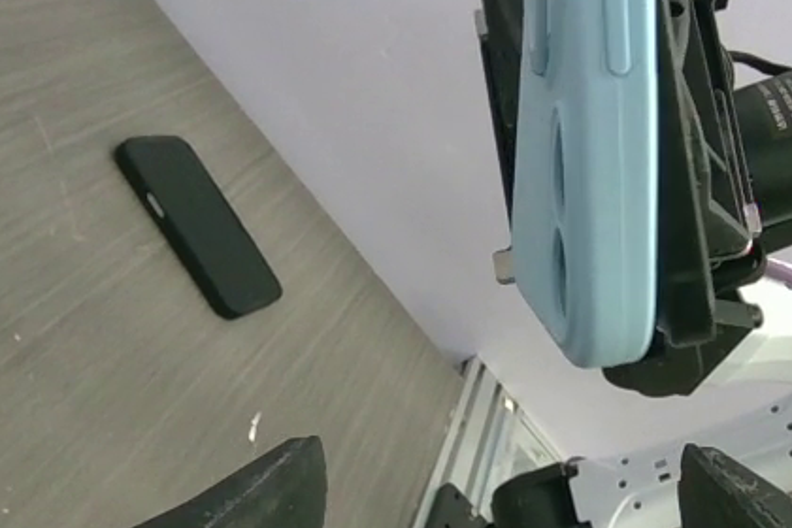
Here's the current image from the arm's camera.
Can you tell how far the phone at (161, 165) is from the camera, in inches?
23.8
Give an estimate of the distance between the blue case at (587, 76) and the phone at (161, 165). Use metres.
0.570
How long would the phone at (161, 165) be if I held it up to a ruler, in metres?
0.154
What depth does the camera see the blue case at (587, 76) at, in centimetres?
11.4
